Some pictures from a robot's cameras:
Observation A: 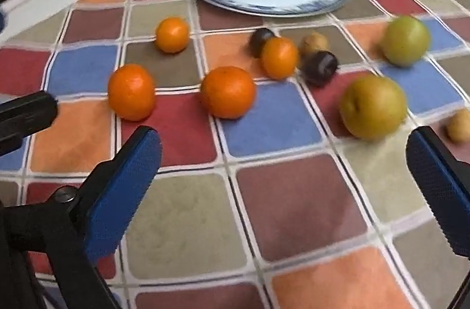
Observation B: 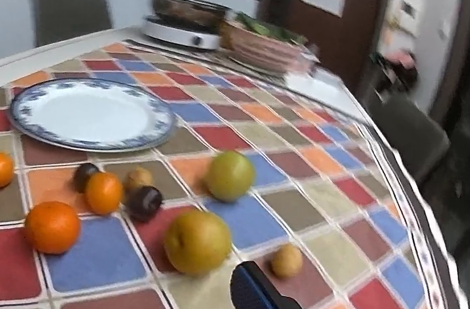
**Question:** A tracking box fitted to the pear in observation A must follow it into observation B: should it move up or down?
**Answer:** Down

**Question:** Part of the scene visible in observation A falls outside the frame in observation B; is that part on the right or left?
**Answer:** Left

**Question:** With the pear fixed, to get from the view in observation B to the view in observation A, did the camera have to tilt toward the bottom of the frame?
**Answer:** Yes

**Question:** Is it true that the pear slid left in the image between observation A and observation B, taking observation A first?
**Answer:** Yes

